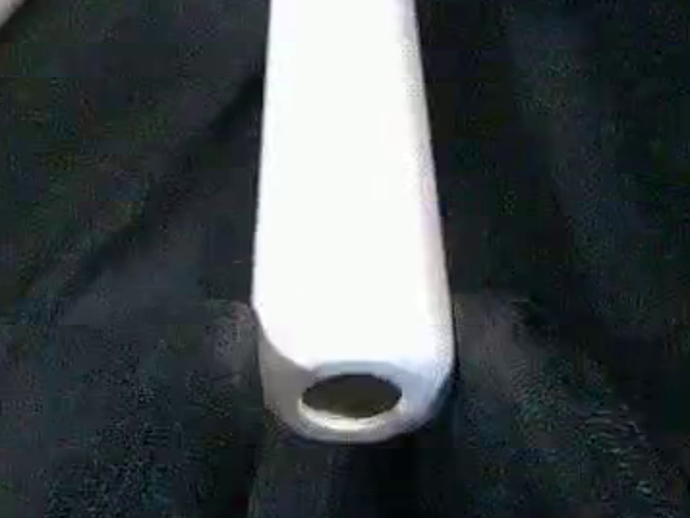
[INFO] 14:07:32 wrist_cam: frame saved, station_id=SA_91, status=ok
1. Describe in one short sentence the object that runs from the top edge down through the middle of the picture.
It is a long, smooth white piece with rounded edges and a round hole in its near end.
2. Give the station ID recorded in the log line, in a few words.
Station ID SA_91
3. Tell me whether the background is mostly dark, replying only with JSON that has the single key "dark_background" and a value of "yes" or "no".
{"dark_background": "yes"}
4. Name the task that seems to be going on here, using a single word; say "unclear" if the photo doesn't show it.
Unclear
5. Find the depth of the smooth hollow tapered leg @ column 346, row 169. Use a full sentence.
The range from the camera to the smooth hollow tapered leg @ column 346, row 169 is 117 mm.
